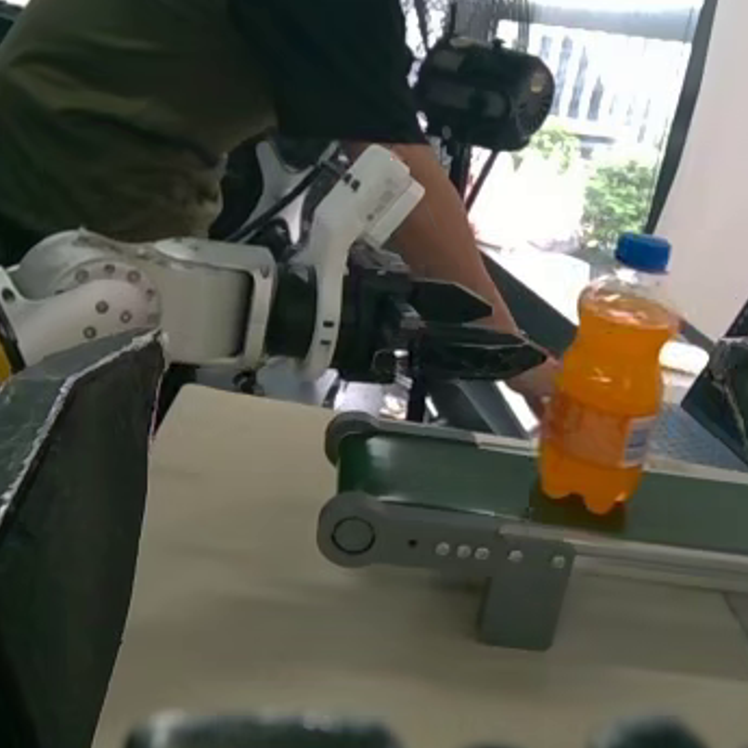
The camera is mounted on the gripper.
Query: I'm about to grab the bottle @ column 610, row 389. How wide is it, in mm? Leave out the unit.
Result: 51
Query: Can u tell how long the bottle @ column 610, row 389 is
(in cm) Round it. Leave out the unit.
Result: 15
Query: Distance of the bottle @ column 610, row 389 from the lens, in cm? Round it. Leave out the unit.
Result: 43
